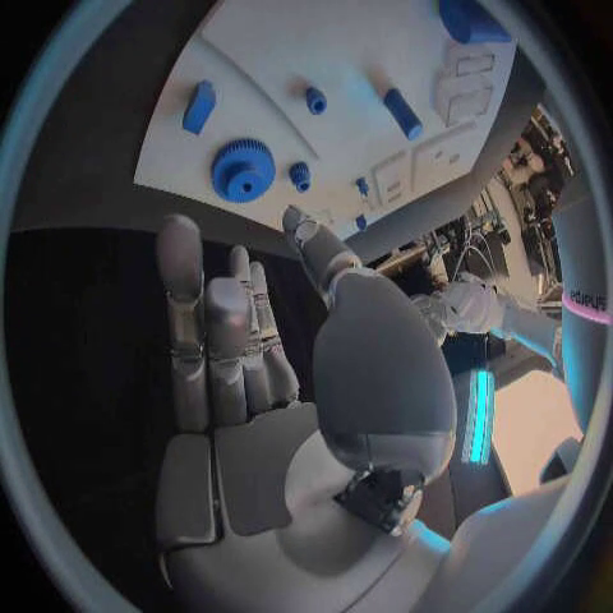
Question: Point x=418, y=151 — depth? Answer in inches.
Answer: Close to 6.6 in.

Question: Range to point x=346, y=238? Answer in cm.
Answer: Close to 39.8 cm.

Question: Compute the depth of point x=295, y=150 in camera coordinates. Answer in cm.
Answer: Depth: 14.3 cm.

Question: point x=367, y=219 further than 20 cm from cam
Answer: yes

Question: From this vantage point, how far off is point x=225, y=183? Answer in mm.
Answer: Maybe 131 mm.

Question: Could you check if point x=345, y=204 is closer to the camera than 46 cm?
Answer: yes

